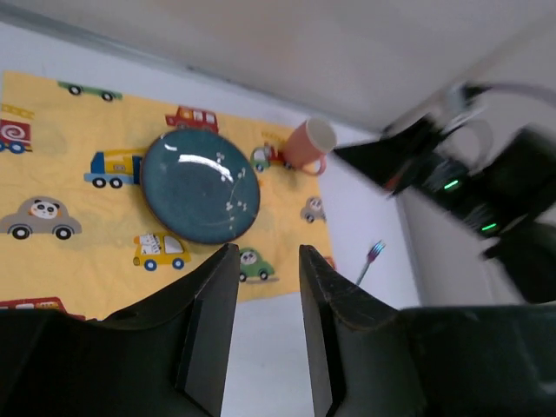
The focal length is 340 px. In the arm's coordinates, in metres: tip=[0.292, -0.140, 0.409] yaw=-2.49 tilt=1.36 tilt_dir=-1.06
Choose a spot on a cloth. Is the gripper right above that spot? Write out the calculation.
Cloth: at (82, 236)
Going straight down, the gripper lands at: (111, 330)
Offset right in the image ≈ -0.059 m
Offset up in the image ≈ 0.120 m
Image right, in the arm's axes = (cos(yaw), sin(yaw)) = (cos(-2.49), sin(-2.49)) = (-0.795, -0.606)
Image up, in the arm's axes = (-sin(yaw), cos(yaw)) = (0.606, -0.795)
Move = offset right × image right + offset up × image up = -0.059 × (-0.795, -0.606) + 0.120 × (0.606, -0.795) = (0.120, -0.060) m
New position = tip + move = (0.292, -0.140) + (0.120, -0.060) = (0.412, -0.200) m
Distance to move = √(0.120² + (-0.060)²) = 0.134 m
Lined up (within 0.02 m)? 0.134 ≥ 0.02, so no
